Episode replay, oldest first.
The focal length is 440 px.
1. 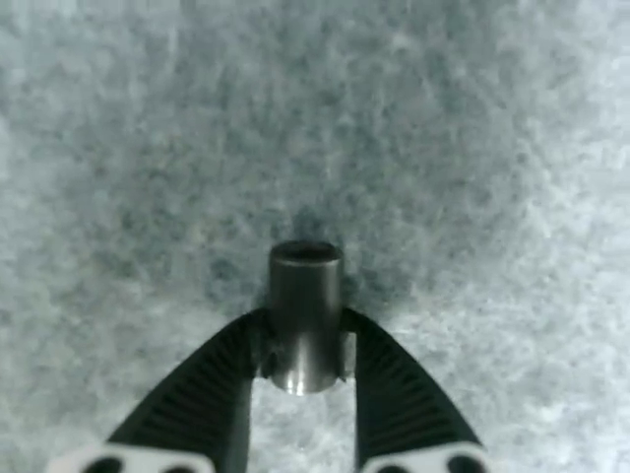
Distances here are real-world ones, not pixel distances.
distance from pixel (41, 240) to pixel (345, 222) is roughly 75 mm
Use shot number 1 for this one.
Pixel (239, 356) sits 103 mm from the camera.
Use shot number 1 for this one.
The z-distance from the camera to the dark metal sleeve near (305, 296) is 107 mm.
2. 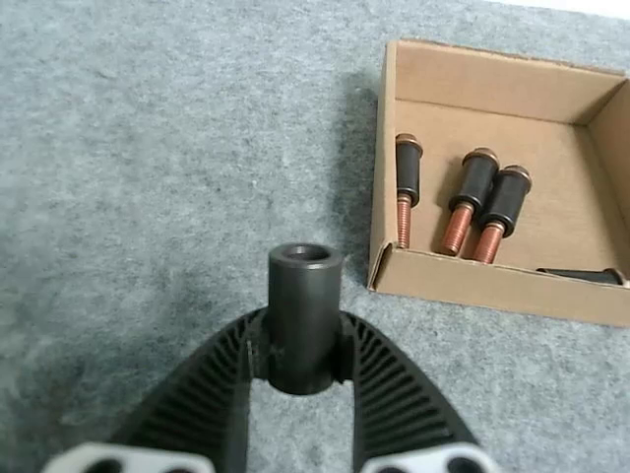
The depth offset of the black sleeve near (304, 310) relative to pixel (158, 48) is -195 mm.
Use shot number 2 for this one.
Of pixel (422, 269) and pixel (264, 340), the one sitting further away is pixel (422, 269).
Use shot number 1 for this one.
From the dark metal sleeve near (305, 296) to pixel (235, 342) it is 20 mm.
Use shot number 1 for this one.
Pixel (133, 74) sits 103 mm from the camera.
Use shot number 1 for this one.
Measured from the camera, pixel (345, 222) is 116 mm away.
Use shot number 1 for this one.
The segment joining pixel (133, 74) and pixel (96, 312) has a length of 61 mm.
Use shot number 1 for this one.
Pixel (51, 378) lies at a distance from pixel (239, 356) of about 57 mm.
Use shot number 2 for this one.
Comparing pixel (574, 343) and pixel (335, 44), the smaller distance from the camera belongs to pixel (574, 343).
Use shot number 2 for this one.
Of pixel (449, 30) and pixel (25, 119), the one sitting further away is pixel (449, 30).
